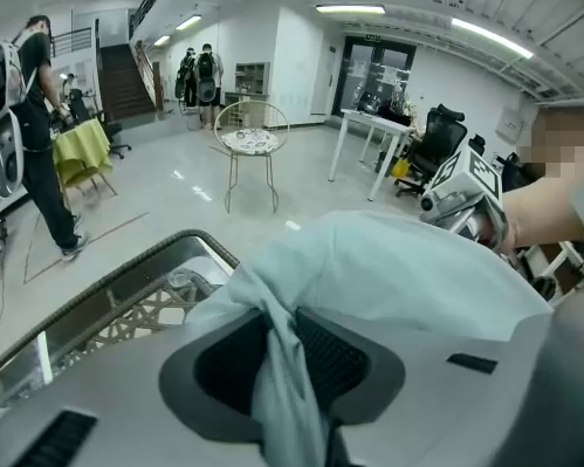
Question: Tell me the distance between the camera and the spot at pixel column 352, row 139. I need it in m. A rough figure will do. Answer in JSON.
Answer: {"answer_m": 3.7}

Question: how far away is the spot at pixel column 273, row 166 from the spot at pixel column 295, row 96
I need it in m. A rough figure will do. Answer in JSON.
Answer: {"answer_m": 2.5}

Question: What depth does the camera see the spot at pixel column 295, row 96 at? I need it in m. A rough figure will do. Answer in JSON.
Answer: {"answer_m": 3.2}

